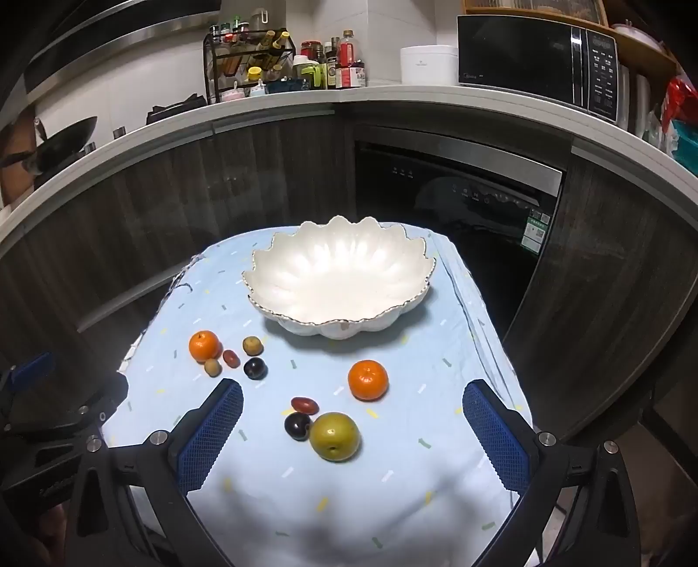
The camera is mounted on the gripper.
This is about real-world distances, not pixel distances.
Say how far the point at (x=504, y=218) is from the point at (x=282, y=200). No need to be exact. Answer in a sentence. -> That's roughly 60 centimetres.
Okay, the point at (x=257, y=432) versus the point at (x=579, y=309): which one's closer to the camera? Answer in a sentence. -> The point at (x=257, y=432) is closest.
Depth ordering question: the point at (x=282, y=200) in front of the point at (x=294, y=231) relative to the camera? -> Nope
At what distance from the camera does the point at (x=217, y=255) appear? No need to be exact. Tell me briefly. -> 55 centimetres or so.
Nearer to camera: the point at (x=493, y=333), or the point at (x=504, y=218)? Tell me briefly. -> The point at (x=493, y=333), I think.
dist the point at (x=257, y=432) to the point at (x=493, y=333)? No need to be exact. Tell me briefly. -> 33 centimetres or so.
